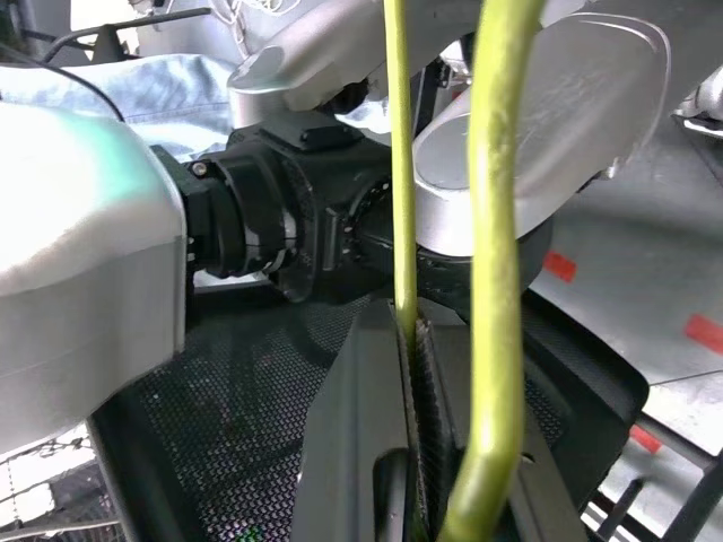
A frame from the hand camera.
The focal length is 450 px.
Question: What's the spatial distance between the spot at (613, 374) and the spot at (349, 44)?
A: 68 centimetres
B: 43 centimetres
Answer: B

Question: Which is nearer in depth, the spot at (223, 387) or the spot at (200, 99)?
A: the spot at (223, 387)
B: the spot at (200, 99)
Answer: A

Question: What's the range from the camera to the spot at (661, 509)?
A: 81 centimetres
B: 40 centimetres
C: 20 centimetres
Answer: A

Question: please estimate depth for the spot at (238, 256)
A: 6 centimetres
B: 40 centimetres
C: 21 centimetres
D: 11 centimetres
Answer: C

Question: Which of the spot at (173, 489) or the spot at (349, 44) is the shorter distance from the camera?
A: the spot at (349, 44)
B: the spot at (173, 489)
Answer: B

